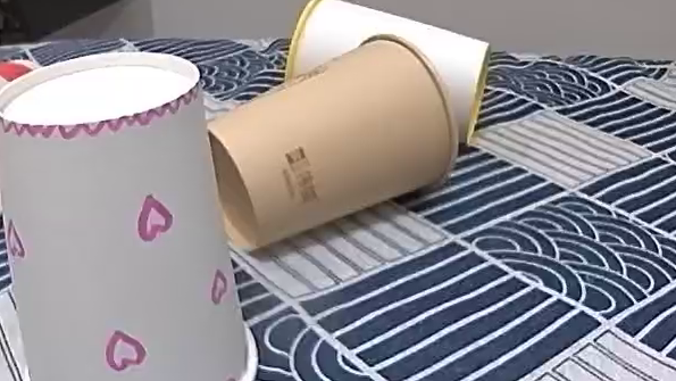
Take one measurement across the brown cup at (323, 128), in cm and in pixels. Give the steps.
Physical size ≈ 5.5 cm
Edges: (304, 75), (355, 211)
Size in pixels = √((355 − 304)² + (211 − 75)²) = 145 px
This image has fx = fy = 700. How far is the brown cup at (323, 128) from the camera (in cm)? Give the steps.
Distance from the camera = focal length × physical size / size in pixels = 700 × 5.5 / 145 = 26.6 cm
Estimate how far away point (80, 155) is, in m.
0.138
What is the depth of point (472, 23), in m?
1.042
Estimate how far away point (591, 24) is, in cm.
101.0
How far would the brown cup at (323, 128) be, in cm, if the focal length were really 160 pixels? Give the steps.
Distance from the camera = focal length × physical size / size in pixels = 160 × 5.5 / 145 = 6.1 cm
